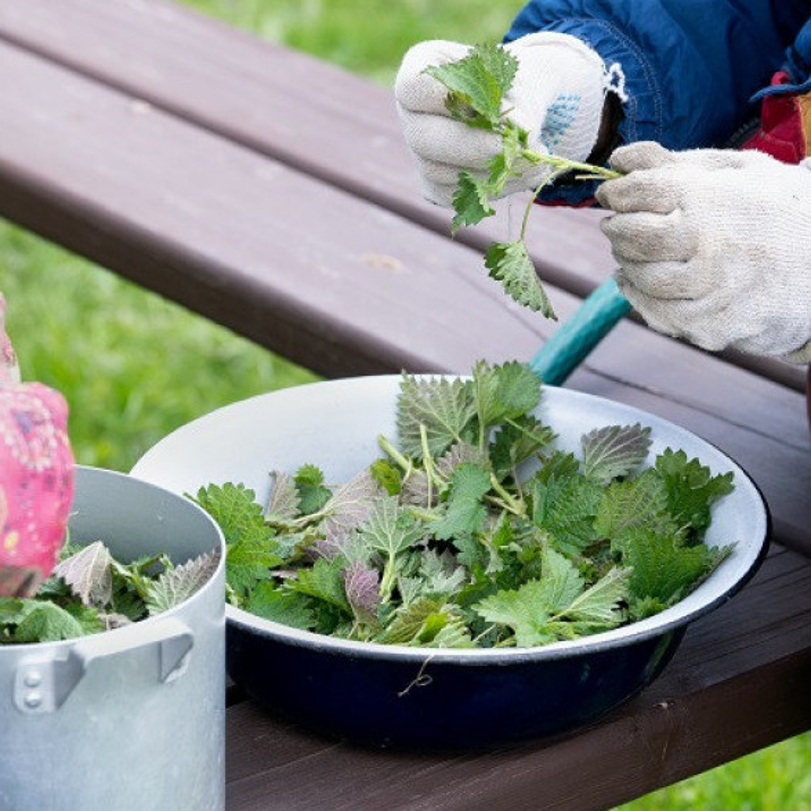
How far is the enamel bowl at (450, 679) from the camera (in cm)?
224.1
